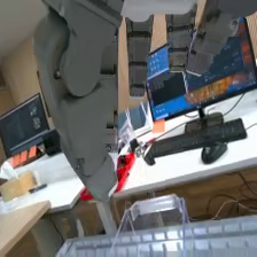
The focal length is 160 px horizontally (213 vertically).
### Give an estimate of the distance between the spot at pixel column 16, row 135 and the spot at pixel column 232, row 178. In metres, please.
About 2.146 metres.

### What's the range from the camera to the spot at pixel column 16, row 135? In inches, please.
About 58.6 inches from the camera.

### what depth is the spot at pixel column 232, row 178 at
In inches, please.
Approximately 62.1 inches.

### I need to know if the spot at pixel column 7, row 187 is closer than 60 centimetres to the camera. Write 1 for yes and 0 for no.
0

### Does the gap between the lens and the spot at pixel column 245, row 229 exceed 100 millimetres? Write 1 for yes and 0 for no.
1

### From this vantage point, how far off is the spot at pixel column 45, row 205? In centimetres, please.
76.2 centimetres, roughly.

